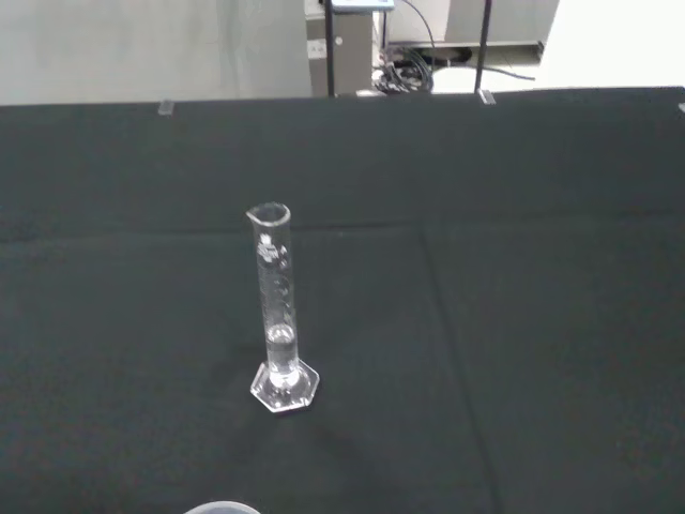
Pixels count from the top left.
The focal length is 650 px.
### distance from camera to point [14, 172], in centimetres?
About 86.0cm.

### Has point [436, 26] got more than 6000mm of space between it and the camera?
No.

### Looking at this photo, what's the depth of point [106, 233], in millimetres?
About 764mm.

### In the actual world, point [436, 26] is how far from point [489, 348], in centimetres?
About 232.8cm.

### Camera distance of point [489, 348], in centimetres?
About 63.3cm.

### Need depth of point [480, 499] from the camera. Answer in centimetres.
About 51.5cm.

